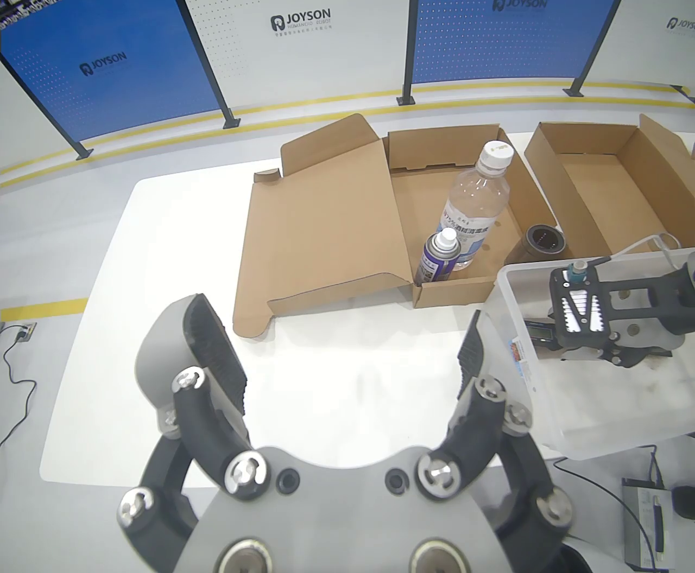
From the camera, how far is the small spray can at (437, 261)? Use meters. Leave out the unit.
0.32

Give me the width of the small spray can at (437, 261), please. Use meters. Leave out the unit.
0.04

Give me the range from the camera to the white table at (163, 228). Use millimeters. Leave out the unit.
506

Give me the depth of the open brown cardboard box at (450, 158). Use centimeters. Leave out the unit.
49

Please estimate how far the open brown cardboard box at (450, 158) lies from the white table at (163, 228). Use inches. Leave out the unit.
23

